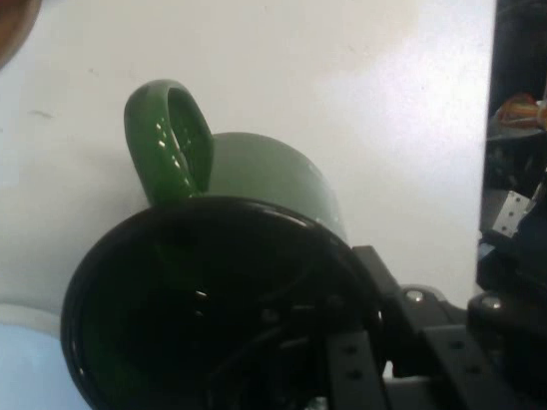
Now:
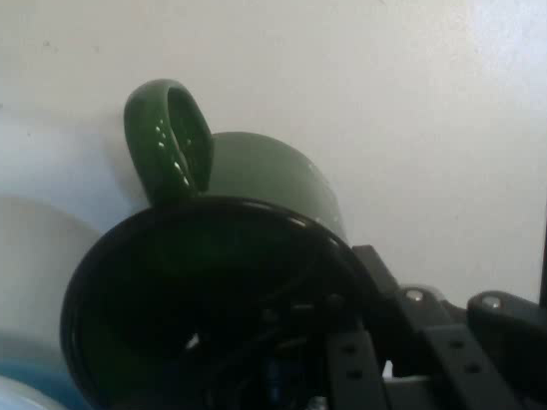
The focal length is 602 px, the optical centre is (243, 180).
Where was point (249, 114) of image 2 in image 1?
[247, 130]
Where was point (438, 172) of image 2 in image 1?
[394, 181]
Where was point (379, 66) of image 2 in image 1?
[349, 97]
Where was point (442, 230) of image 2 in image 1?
[397, 228]
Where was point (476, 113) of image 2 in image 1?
[423, 136]
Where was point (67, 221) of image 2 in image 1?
[97, 211]
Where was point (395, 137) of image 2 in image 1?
[361, 152]
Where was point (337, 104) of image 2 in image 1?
[316, 125]
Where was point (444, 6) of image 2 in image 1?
[399, 54]
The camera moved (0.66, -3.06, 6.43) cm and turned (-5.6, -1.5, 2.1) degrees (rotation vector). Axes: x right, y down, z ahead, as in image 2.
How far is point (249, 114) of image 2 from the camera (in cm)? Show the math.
Match in image 1: (247, 130)
Lens distortion: small
Without the rotation = (247, 130) rotated by (5.6, 1.5, -2.1) degrees = (260, 70)
Shift in y = 70 - 114 = -44 px
Pixels from centre = 70 - 180 = -110 px
Depth = (focal length * move down - pixels from centre * move ahead) / shift = (602 * (-3.06) - (-110) * 6.43) / (-44) = (-1842.12 - (-707.3)) / (-44) = -1134.82 / (-44) = 25.8 cm
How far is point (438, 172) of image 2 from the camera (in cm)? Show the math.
Match in image 1: (394, 181)
Lens distortion: small
Without the rotation = (394, 181) rotated by (5.6, 1.5, -2.1) degrees = (411, 116)
Shift in y = 116 - 172 = -56 px
Pixels from centre = 116 - 180 = -64 px
Depth = (focal length * move down - pixels from centre * move ahead) / shift = (602 * (-3.06) - (-64) * 6.43) / (-56) = (-1842.12 - (-411.52)) / (-56) = -1430.6 / (-56) = 25.5 cm
